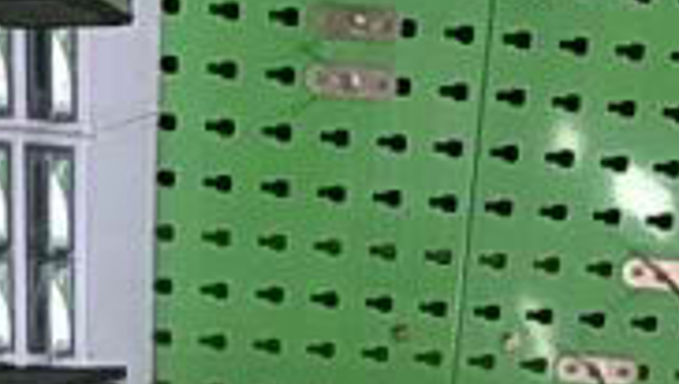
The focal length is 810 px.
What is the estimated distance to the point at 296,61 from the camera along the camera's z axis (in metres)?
0.788

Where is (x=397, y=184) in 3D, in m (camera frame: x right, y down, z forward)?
(0.060, -0.007, 0.803)

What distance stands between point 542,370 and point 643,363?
0.108 m

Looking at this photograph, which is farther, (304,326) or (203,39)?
(304,326)

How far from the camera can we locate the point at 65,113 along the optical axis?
634mm

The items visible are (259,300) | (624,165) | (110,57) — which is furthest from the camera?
(259,300)

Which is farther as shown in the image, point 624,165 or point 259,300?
point 259,300

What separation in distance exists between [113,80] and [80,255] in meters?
0.141

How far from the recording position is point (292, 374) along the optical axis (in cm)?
85.7

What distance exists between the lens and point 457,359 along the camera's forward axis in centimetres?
83.5

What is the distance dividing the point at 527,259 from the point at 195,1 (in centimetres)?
40.6

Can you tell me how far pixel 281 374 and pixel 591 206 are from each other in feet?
1.195

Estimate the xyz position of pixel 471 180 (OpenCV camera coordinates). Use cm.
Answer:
(13.3, -1.1, 79.3)

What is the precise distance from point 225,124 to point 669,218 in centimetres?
45.6

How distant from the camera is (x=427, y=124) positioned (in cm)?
78.6

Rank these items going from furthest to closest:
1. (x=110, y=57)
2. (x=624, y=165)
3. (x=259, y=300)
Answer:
(x=259, y=300)
(x=624, y=165)
(x=110, y=57)

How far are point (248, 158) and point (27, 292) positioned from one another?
238mm

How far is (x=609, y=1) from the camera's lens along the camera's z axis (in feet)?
2.433

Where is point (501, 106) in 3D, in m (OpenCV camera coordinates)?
(0.159, -0.084, 0.774)

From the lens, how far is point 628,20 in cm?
74.3

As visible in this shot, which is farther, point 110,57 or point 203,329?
point 203,329

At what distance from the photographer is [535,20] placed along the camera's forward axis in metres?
0.754

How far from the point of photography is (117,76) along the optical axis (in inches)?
26.93
